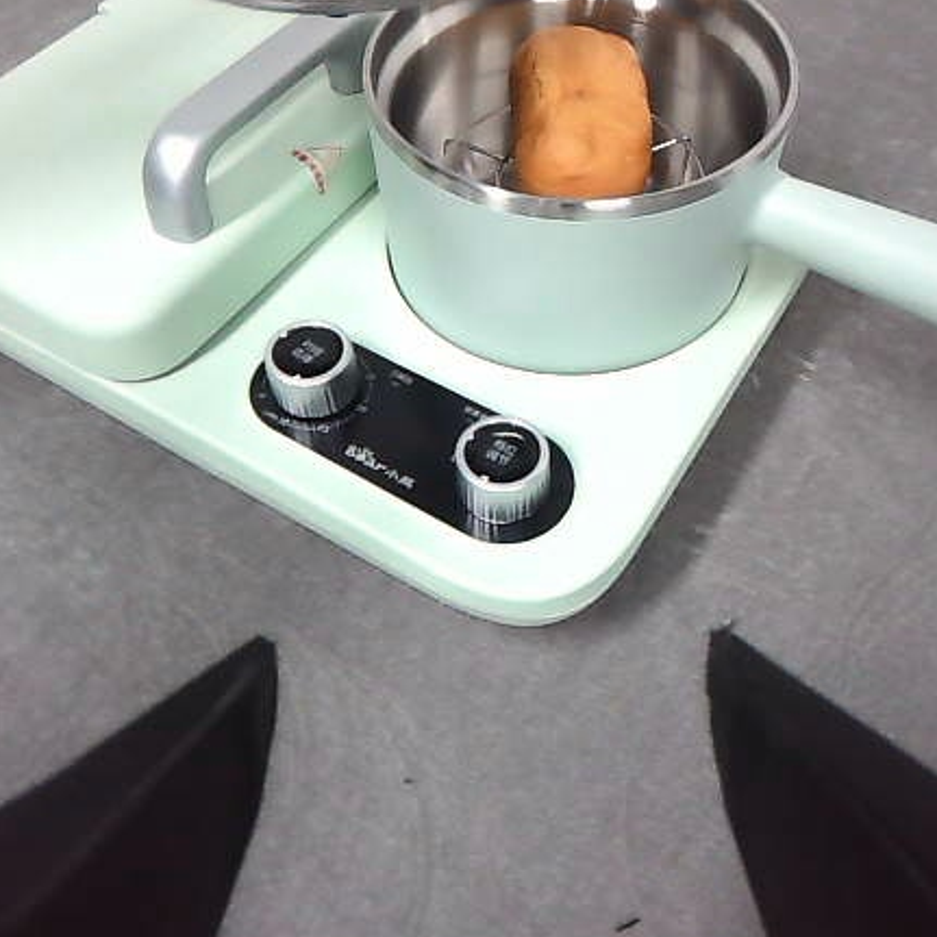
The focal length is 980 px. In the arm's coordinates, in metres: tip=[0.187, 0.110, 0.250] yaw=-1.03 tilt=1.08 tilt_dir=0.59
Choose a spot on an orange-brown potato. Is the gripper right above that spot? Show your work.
Orange-brown potato: at (583, 109)
Going straight down, the gripper lands: below the image
Offset right in the image: about 0.026 m
Offset up in the image: about 0.256 m
Image right, in the arm's axes = (cos(yaw), sin(yaw)) = (cos(-1.03), sin(-1.03)) = (0.515, -0.857)
Image up, in the arm's axes = (-sin(yaw), cos(yaw)) = (0.857, 0.515)
Move = offset right * image right + offset up * image up = 0.026 * (0.515, -0.857) + 0.256 * (0.857, 0.515) = (0.233, 0.110) m
New position = tip + move = (0.187, 0.110) + (0.233, 0.110) = (0.420, 0.220) m
Length of the move = sqrt(0.233^2 + 0.110^2) = 0.258 m
Lined up (within 0.02 m)? 0.258 >= 0.02, so no
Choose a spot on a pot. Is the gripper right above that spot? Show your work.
Pot: at (579, 240)
Going straight down, the gripper lands: below the image
Offset right in the image: about 0.022 m
Offset up in the image: about 0.202 m
Image right, in the arm's axes = (cos(yaw), sin(yaw)) = (cos(-1.03), sin(-1.03)) = (0.515, -0.857)
Image up, in the arm's axes = (-sin(yaw), cos(yaw)) = (0.857, 0.515)
Move = offset right * image right + offset up * image up = 0.022 * (0.515, -0.857) + 0.202 * (0.857, 0.515) = (0.184, 0.085) m
New position = tip + move = (0.187, 0.110) + (0.184, 0.085) = (0.371, 0.195) m
Length of the move = sqrt(0.184^2 + 0.085^2) = 0.203 m
Lined up (within 0.02 m)? 0.203 >= 0.02, so no
